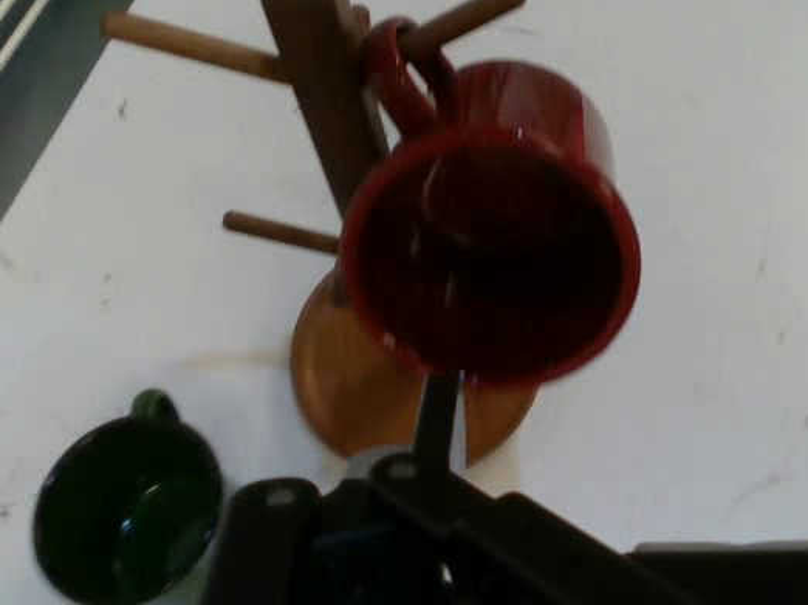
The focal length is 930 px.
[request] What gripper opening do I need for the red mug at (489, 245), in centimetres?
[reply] Roughly 8.8 cm.
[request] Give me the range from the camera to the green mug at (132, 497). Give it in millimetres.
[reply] Estimated at 515 mm.
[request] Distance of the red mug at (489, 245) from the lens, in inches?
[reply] Close to 15.4 in.
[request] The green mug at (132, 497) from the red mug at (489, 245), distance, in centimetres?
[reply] Estimated: 27.0 cm.
